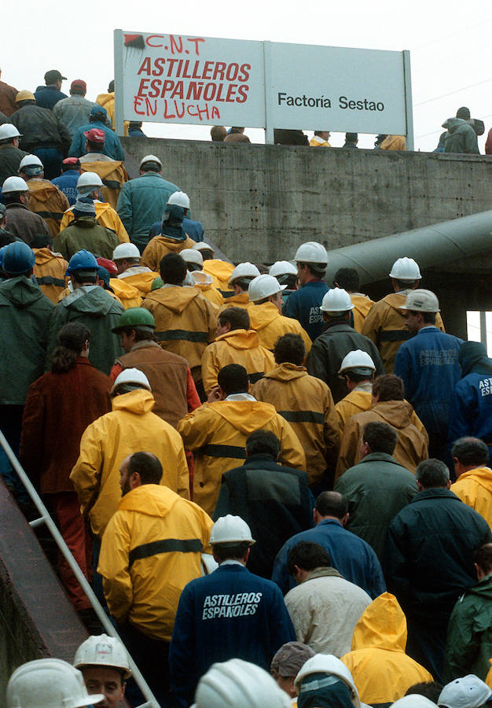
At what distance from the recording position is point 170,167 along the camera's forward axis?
56.2ft

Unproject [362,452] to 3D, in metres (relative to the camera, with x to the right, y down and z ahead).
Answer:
(0.71, 0.60, 8.27)

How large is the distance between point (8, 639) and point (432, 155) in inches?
484

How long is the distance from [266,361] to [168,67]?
323 inches

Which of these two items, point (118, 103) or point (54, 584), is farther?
point (118, 103)

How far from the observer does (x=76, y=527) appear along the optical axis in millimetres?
8297

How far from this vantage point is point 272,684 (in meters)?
2.79

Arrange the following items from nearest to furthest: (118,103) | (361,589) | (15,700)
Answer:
(15,700)
(361,589)
(118,103)

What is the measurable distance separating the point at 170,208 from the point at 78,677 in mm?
8460

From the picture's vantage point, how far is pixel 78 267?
969 centimetres

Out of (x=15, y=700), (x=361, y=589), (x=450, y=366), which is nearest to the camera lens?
(x=15, y=700)

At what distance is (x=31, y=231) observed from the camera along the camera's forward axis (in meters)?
12.4

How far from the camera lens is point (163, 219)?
1246 centimetres

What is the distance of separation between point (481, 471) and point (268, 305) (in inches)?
109

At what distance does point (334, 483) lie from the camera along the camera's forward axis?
9359 millimetres

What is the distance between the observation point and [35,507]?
8922 millimetres

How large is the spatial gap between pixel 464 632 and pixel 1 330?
404 cm

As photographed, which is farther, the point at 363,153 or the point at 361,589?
the point at 363,153

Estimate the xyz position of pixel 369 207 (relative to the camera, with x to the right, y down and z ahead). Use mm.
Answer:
(1647, -1963, 18094)

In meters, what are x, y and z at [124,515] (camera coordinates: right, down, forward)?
(-0.62, 0.82, 6.89)

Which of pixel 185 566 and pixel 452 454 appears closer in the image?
pixel 185 566

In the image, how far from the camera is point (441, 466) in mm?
7773

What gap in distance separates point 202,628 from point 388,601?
88cm
